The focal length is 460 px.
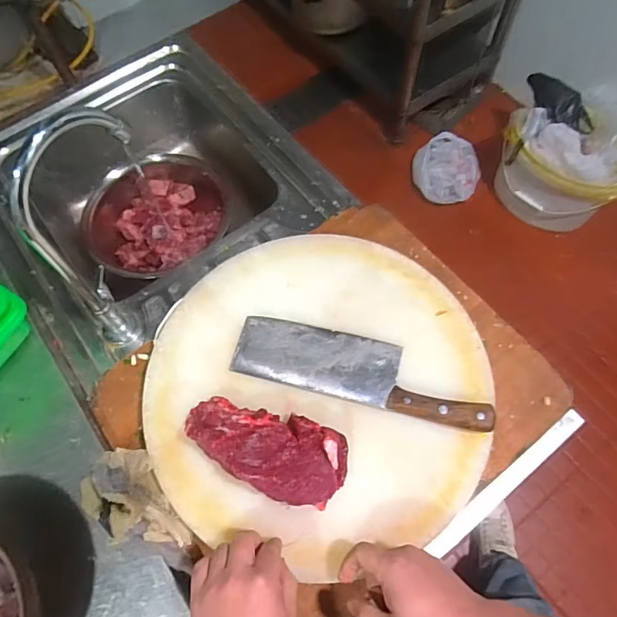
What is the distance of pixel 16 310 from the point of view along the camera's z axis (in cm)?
56.9

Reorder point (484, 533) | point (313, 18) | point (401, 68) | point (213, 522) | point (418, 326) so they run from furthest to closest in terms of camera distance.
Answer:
point (313, 18) → point (401, 68) → point (484, 533) → point (418, 326) → point (213, 522)

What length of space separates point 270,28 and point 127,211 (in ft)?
5.489

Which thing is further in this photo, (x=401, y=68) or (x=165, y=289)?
(x=401, y=68)

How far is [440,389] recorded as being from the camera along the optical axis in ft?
1.807

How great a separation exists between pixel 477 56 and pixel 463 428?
1692mm

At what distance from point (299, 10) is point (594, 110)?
3.828 feet

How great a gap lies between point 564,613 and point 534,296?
1017 mm

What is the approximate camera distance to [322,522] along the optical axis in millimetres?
497

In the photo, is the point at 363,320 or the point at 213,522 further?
the point at 363,320

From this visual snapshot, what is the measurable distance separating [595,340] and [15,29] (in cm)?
276.9

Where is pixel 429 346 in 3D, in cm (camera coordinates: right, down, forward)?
(15.1, 4.8, 57.6)

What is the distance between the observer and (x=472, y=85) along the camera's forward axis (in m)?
1.809

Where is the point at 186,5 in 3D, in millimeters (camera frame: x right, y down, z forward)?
(-640, -1587, 2414)

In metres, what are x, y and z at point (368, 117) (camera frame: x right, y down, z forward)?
(0.243, -0.768, 1.860)

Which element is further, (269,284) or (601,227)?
(601,227)

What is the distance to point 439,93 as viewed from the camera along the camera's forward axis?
1.820 m

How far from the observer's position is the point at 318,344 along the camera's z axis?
58.2cm

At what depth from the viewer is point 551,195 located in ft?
5.025

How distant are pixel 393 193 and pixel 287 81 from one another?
760 millimetres

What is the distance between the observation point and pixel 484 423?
51.5 cm

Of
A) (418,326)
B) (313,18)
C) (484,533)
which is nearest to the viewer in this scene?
(418,326)

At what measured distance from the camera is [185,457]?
1.761ft
